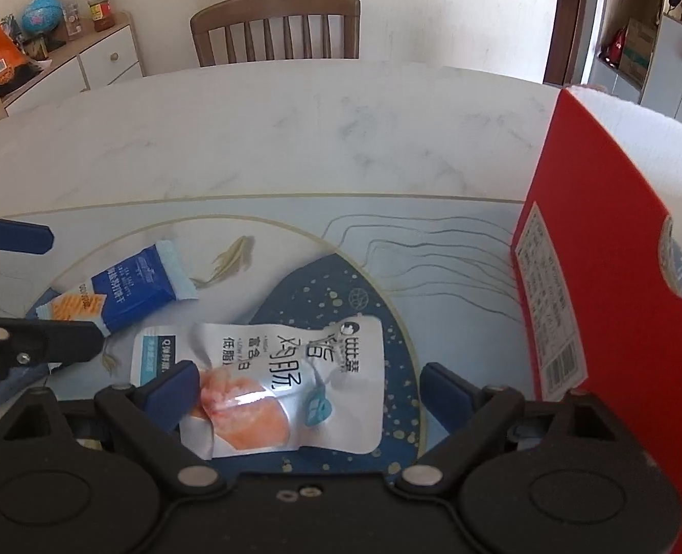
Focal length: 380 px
Operator: What is the distance between the camera and the spot at (x=362, y=266)?
Robot: 21.4 centimetres from the camera.
Operator: what is distance of the spot at (x=29, y=343) to the camera
Robot: Looks like 10.5 centimetres.
Operator: Compared to the spot at (x=165, y=383), how much farther from the lens is the spot at (x=171, y=155)?
Robot: The gap is 19.0 centimetres.
Operator: Answer this for the image: the spot at (x=608, y=334) closer to the camera than the spot at (x=217, y=143)? (yes/no)
Robot: Yes
Operator: distance from camera to the spot at (x=420, y=115)?
Robot: I'd say 33.4 centimetres.
Operator: Give an estimate of the distance between the spot at (x=171, y=155) and the spot at (x=420, y=115).
Robot: 23.1 centimetres or so.
Operator: Estimate, in the real 3D scene, the distance from the spot at (x=608, y=334) to the spot at (x=29, y=343).
Robot: About 21.0 centimetres.
Operator: The spot at (x=217, y=143) from the spot at (x=362, y=266), distance?
Robot: 18.7 centimetres
